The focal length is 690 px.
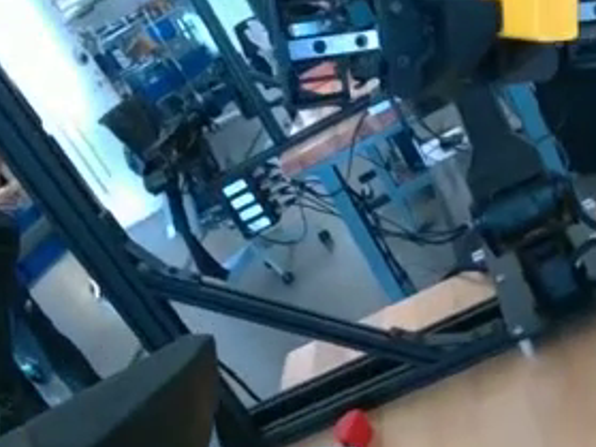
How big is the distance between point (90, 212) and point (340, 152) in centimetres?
130.3

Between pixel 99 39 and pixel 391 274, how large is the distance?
10.210 feet

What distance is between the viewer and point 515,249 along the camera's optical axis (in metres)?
0.63

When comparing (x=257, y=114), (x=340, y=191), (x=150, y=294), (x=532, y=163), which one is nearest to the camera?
(x=532, y=163)

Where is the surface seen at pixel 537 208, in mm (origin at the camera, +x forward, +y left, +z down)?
(589, -212, -14)

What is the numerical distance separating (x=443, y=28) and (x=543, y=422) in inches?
14.33

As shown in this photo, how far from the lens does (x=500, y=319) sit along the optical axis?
2.115 ft

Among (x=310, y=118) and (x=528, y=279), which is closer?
(x=528, y=279)

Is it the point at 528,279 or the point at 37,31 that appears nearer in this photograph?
the point at 528,279

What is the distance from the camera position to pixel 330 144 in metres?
1.92

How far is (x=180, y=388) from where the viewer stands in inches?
3.47

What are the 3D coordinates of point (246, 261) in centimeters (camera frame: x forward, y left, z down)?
(371.9, 25.7, 20.4)

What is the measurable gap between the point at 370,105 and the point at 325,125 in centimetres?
14.9

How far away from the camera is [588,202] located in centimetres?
75.5

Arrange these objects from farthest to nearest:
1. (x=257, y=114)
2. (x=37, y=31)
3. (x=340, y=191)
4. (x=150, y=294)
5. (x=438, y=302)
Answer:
(x=37, y=31) > (x=257, y=114) > (x=340, y=191) > (x=438, y=302) > (x=150, y=294)

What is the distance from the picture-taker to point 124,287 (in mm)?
658

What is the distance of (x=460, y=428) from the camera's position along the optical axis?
58.1 cm

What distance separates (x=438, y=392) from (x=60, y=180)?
1.290 feet

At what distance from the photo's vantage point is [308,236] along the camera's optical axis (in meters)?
3.63

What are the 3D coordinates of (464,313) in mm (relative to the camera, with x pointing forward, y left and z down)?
(701, -175, 93)

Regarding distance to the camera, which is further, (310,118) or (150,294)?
(310,118)

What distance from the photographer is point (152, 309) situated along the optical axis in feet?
2.19

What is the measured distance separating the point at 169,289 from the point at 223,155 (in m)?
1.53
